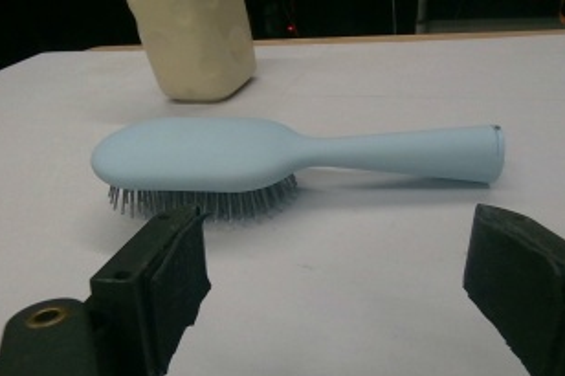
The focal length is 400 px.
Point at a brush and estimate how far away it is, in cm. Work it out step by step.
Pixel: (219, 164)
Edges: (94, 168), (499, 168)
Size in the image = 499 - 94 = 405 px
Actual size ≈ 21.3 cm
Depth = focal length · actual size / size in the image = 400 · 21.3 / 405 = 21.0 cm
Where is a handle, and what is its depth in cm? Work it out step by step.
Pixel: (446, 153)
Edges: (303, 154), (503, 154)
Size in the image = 503 - 303 = 200 px
Actual size ≈ 10.2 cm
Depth = focal length · actual size / size in the image = 400 · 10.2 / 200 = 20.4 cm
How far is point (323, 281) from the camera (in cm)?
18.2
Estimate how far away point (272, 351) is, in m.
0.158
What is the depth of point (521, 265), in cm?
8.0
